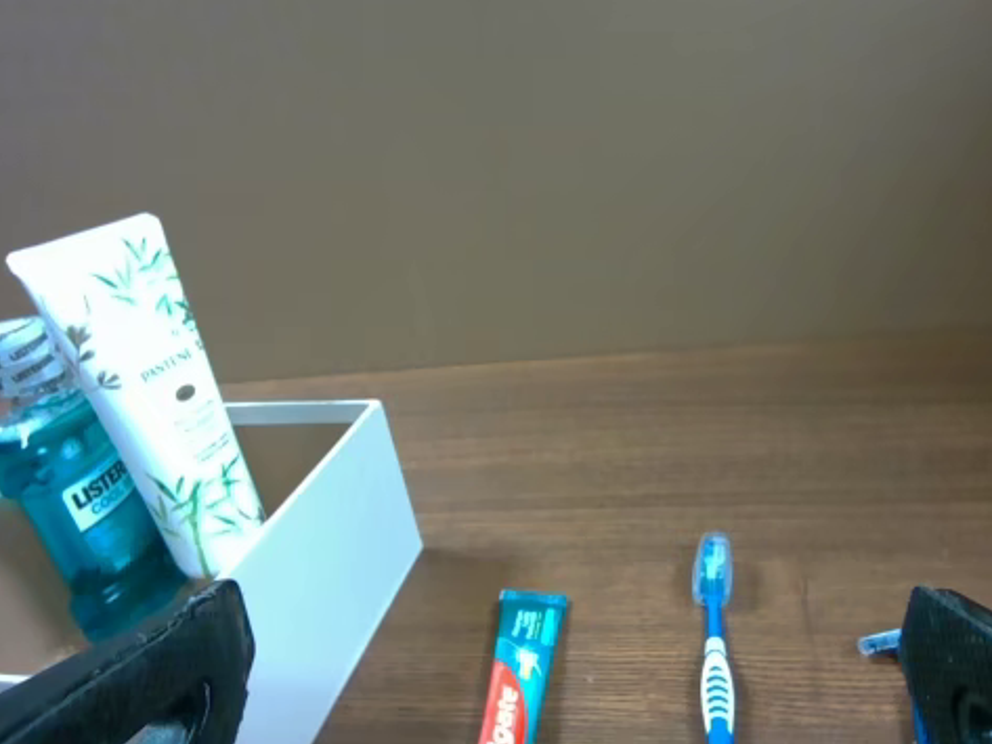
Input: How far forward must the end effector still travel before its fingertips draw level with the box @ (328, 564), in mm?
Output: 171 millimetres
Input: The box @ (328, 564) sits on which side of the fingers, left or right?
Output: Left
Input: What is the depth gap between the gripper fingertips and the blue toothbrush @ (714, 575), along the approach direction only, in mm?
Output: 188 millimetres
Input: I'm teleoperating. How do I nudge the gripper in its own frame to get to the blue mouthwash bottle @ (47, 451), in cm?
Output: Left: 25.7 centimetres, then down: 9.6 centimetres, then forward: 19.6 centimetres
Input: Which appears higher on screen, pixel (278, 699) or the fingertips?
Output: The fingertips
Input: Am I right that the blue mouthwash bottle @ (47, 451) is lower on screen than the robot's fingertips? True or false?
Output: False
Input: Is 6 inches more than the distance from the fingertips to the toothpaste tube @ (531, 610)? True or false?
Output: False
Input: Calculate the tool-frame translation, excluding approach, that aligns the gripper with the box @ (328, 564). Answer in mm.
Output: Left: 122 millimetres, then down: 139 millimetres
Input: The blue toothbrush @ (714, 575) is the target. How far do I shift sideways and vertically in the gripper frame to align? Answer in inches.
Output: Right: 2.3 inches, then down: 6.3 inches
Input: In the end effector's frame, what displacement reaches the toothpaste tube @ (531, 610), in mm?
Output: Left: 32 millimetres, then down: 178 millimetres, then forward: 183 millimetres
